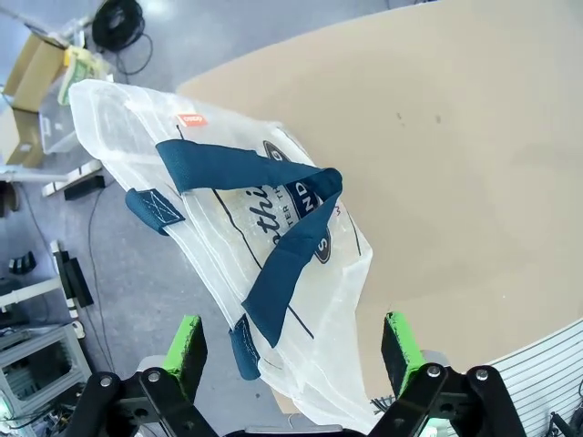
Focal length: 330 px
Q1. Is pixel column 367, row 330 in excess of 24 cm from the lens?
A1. Yes

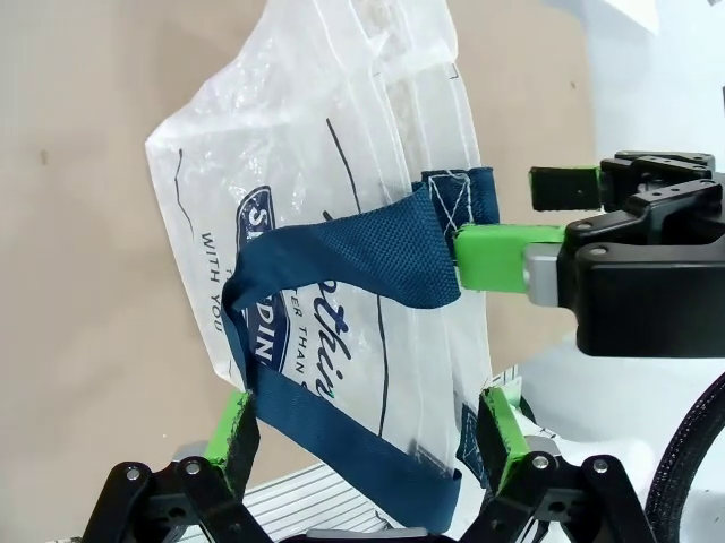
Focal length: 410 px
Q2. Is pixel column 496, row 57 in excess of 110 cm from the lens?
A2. No

